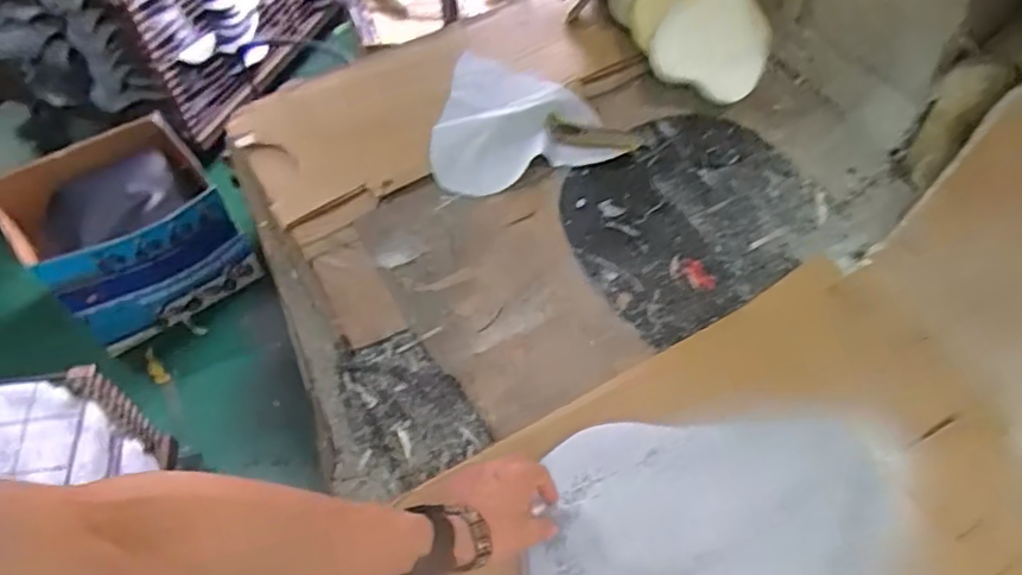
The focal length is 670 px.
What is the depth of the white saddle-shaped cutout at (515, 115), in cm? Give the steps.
Edges: (428, 151), (625, 151)
Actual span ≈ 28.9 cm
Apparent span = 625 − 428 = 197 px
Distance from the camera = focal length × actual span / apparent span = 670 × 28.9 / 197 = 98.3 cm
